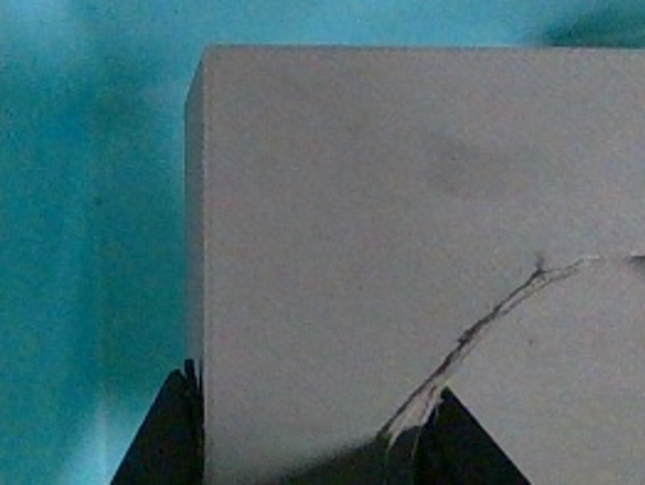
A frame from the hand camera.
Point (328, 439) from point (220, 129), distance?
[A] 6.7 cm [B] 3.1 cm

B

I want the one farther from the camera, point (518, 291) or point (476, 33).
[A] point (518, 291) [B] point (476, 33)

B

which is nearer, point (77, 77) or point (220, 129)
[A] point (220, 129) [B] point (77, 77)

A

Report the point-to-point distance between point (518, 291) and point (407, 171). Give it in centimeters.

1.6 cm

